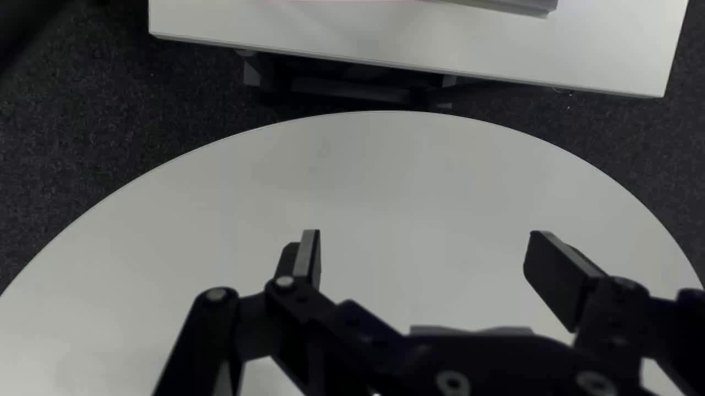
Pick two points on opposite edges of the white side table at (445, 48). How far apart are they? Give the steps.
True size ≈ 52.2 cm
Edge pixels: (239, 48), (676, 48)
Size in the image = 676 − 239 = 437 px
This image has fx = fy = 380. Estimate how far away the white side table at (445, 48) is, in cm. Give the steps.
Depth = focal length × true size ÷ size in the image = 380 × 52.2 ÷ 437 = 45.4 cm
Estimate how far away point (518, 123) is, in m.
1.214
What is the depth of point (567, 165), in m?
0.490
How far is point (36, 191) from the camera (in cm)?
109.2
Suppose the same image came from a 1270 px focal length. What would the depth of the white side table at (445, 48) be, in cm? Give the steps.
Depth = focal length × true size ÷ size in the image = 1270 × 52.2 ÷ 437 = 151.7 cm
